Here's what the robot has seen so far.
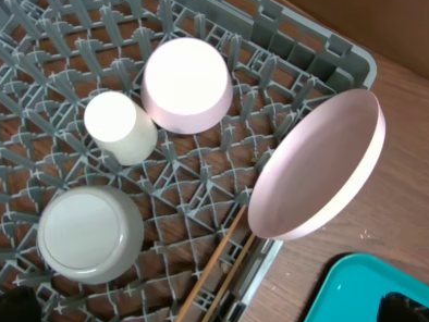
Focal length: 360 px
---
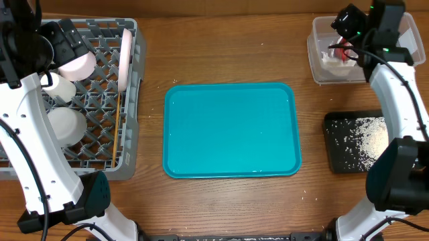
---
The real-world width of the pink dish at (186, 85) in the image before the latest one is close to 10.5 cm.
